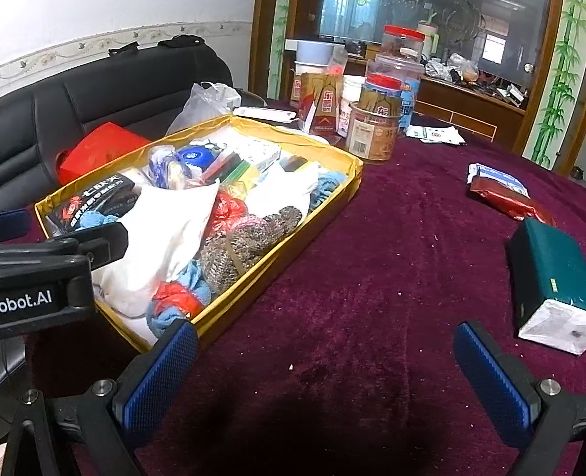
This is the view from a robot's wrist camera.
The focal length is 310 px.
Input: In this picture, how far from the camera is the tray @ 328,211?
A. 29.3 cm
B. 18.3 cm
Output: A. 29.3 cm
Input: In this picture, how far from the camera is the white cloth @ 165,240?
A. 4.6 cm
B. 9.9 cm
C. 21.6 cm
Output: C. 21.6 cm
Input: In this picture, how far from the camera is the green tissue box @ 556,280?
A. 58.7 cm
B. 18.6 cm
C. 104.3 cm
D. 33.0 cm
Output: B. 18.6 cm
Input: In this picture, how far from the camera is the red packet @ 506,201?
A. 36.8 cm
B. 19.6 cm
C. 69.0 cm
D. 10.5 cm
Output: A. 36.8 cm
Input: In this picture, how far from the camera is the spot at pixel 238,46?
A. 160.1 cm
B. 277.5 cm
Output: A. 160.1 cm
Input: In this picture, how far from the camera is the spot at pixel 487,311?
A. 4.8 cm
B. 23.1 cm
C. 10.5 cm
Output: B. 23.1 cm
